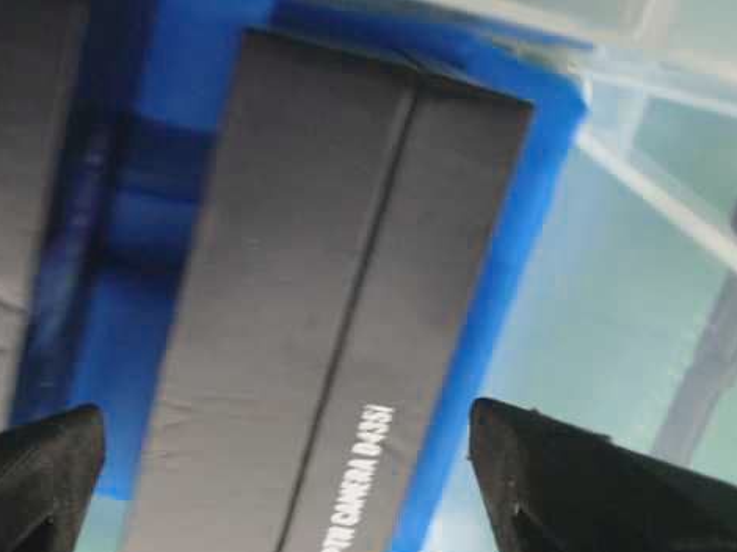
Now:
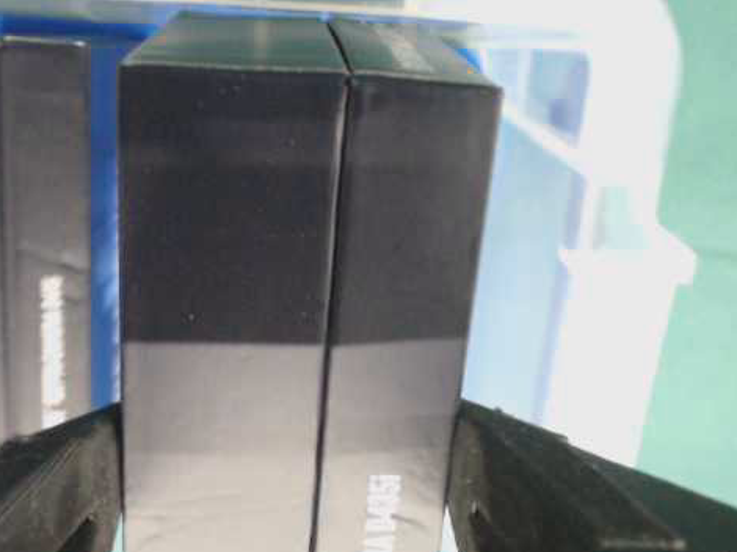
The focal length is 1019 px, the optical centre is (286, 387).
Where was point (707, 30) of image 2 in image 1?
out of view
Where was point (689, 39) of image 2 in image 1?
out of view
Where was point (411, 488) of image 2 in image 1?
moved
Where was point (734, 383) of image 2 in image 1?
out of view
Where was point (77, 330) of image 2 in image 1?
out of view
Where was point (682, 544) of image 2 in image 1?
on the gripper
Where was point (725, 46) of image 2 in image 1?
out of view
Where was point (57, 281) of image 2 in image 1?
out of view
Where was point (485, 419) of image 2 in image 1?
on the gripper
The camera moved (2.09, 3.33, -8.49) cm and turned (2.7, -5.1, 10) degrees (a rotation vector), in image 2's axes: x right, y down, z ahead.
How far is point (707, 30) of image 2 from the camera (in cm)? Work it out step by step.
Match in image 1: out of view, so can't triangulate
Depth by eye ≈ 34.7 cm
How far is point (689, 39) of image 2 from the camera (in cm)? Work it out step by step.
Match in image 1: out of view, so can't triangulate
Depth by eye ≈ 34.9 cm
